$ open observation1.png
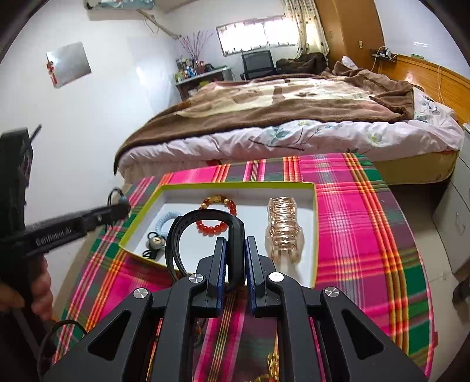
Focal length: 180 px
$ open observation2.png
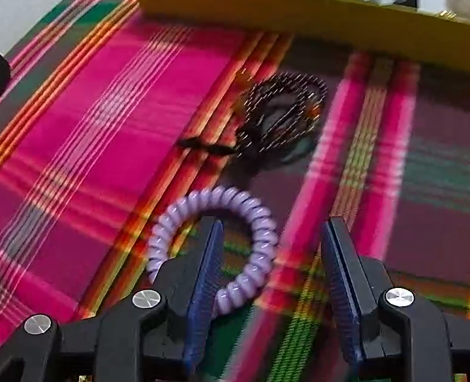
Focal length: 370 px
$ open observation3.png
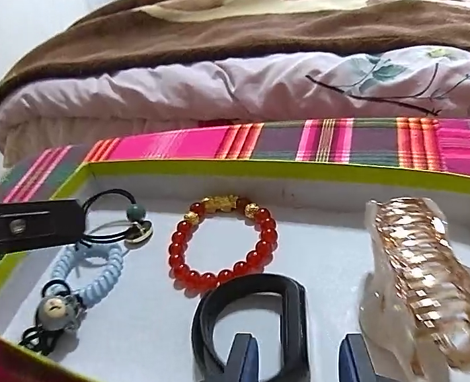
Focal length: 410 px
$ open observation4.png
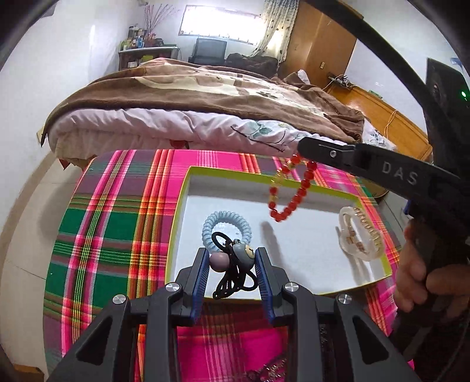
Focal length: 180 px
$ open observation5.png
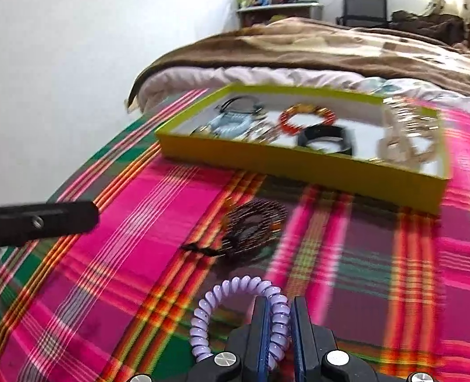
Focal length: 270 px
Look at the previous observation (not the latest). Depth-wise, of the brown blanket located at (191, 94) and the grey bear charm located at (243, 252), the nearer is the grey bear charm.
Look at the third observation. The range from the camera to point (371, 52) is 59 cm.
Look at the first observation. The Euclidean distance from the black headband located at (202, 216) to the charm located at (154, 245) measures 15 cm.
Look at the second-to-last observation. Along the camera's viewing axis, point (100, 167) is 22 cm out.
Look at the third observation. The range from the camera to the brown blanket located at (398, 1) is 78 cm.
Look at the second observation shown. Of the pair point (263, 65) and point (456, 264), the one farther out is point (263, 65).
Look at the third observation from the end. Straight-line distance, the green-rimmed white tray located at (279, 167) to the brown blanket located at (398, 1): 75 cm.
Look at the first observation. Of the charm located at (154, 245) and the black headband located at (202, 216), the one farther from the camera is the charm.
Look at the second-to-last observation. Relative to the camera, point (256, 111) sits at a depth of 62 cm.
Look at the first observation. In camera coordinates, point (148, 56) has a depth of 153 cm.
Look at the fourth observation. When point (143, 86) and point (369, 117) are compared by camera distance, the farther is point (369, 117).
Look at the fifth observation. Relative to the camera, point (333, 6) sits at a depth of 215 cm.
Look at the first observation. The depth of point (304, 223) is 23 cm.
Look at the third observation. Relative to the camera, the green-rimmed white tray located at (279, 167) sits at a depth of 24 cm.
